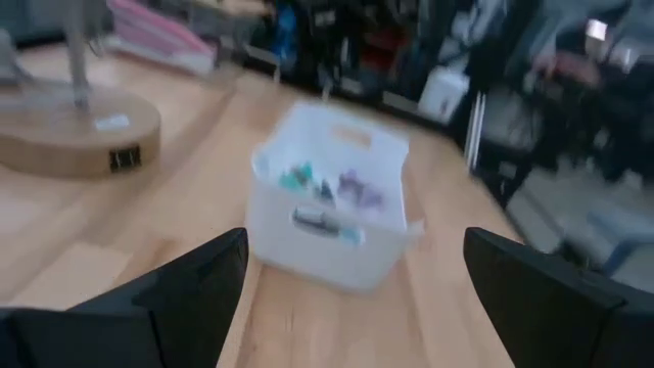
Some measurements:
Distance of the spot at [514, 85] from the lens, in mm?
782 millimeters.
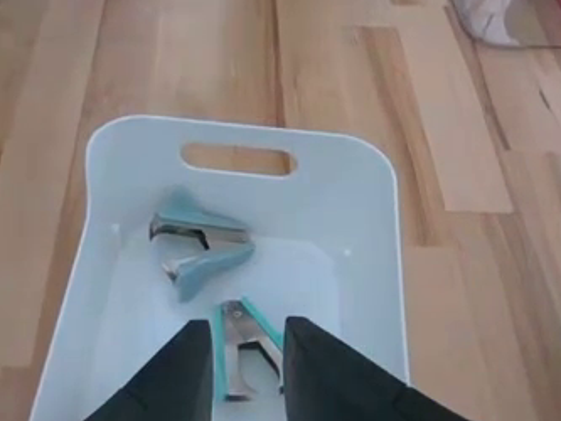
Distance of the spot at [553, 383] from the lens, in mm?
290 millimeters.
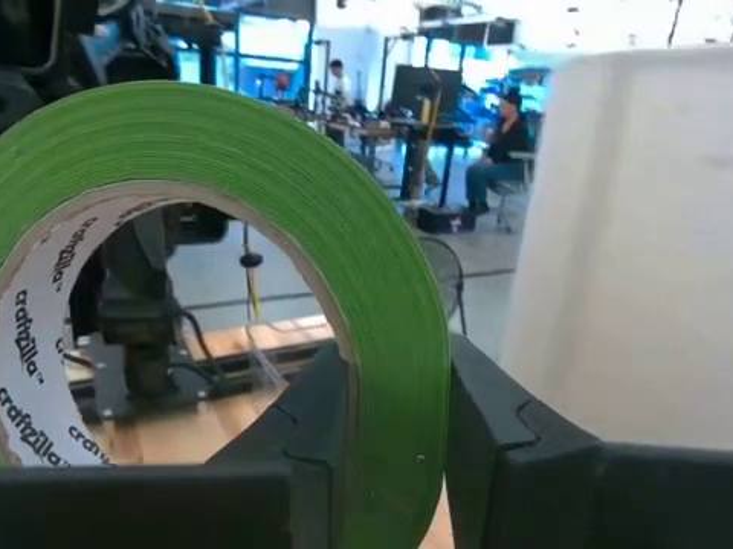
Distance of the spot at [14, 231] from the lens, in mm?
92 millimeters.
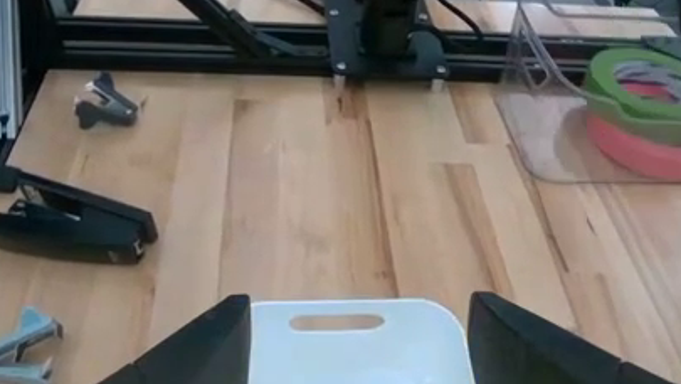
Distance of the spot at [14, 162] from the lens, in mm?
467 millimeters.
